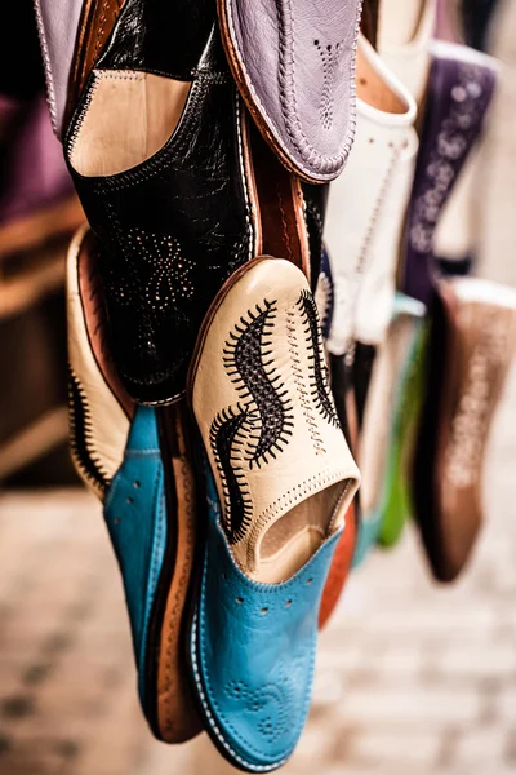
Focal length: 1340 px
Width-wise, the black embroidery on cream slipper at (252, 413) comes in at 0.039m.
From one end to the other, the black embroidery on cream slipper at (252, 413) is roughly 0.131m.
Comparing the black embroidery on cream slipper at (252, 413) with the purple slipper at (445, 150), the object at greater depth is the purple slipper.
